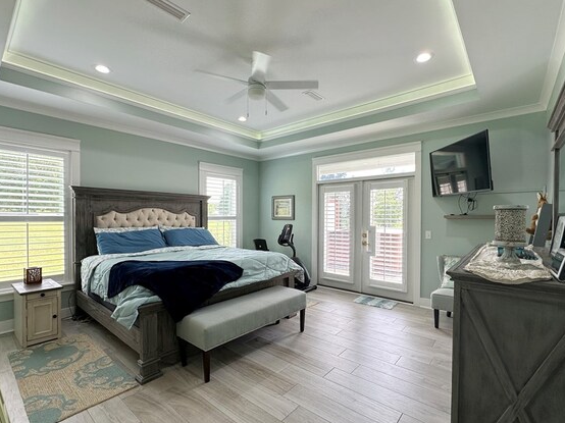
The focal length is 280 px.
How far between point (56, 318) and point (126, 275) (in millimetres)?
1305

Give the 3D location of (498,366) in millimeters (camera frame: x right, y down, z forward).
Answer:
(983, 707, 1235)

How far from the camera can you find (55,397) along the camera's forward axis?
215cm

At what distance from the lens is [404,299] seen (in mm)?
4403

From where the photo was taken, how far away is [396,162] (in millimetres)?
4589

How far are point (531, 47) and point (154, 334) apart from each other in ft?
13.2

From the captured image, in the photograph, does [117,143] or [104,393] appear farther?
[117,143]

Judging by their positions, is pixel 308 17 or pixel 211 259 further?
pixel 211 259

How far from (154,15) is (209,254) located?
8.45 feet

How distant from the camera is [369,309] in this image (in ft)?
13.6

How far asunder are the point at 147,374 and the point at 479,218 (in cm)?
420

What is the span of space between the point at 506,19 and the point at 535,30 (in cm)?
31

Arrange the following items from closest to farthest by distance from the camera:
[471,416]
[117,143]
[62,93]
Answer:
[471,416] → [62,93] → [117,143]

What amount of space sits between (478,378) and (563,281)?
22.6 inches

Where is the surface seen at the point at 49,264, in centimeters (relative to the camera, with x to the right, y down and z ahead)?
(-303, 70, 373)

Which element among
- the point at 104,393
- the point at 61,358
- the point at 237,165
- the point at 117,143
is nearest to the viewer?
the point at 104,393

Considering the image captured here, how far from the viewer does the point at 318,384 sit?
2299mm

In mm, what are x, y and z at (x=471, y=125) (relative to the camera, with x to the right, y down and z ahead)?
(2607, -1174, 3848)

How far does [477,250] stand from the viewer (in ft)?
7.15

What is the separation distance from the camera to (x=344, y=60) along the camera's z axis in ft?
9.75

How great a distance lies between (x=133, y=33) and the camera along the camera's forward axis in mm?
2578

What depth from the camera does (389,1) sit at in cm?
214

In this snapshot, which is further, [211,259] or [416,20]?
[211,259]
